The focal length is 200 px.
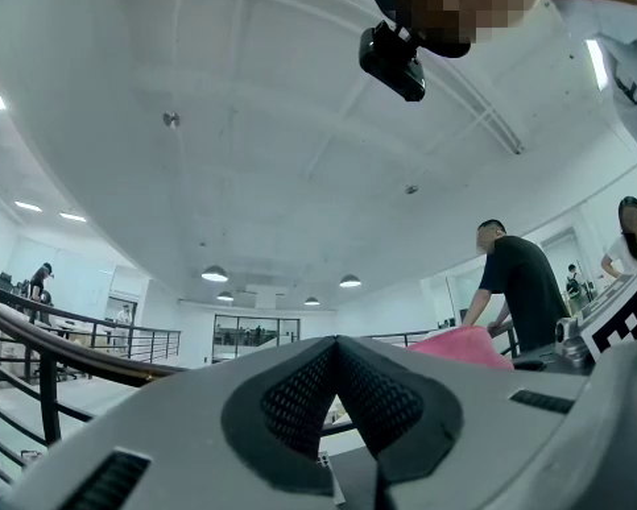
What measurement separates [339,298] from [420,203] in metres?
4.453

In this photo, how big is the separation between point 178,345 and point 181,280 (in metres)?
2.399

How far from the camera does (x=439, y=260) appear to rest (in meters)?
3.651

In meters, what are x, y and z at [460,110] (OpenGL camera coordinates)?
(1.893, 1.948, -1.866)

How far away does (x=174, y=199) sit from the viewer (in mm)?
3528

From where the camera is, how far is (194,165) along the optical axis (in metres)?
2.873

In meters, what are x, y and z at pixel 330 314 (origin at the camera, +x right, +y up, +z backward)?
(0.434, -2.289, -7.535)

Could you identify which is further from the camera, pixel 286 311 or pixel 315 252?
pixel 286 311

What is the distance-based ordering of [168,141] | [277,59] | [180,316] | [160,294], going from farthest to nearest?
[180,316]
[160,294]
[168,141]
[277,59]

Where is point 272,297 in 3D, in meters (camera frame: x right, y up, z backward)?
(-1.548, -1.419, -6.624)

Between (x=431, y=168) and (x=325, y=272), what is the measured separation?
4909mm

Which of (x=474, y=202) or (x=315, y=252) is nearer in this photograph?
(x=474, y=202)

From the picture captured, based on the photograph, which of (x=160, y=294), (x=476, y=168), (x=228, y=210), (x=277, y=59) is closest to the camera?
(x=277, y=59)

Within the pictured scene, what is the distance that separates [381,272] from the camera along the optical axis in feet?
17.120

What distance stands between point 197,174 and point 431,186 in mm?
4327

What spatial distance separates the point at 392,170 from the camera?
3.039 m

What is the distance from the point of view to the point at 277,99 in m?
2.004

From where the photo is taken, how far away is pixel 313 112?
2.177 metres

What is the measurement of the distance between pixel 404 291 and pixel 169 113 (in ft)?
18.442

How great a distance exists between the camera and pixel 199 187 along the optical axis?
3342mm

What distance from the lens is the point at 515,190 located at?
2.270 meters

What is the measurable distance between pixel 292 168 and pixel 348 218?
1.780m

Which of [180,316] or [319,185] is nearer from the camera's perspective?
[319,185]
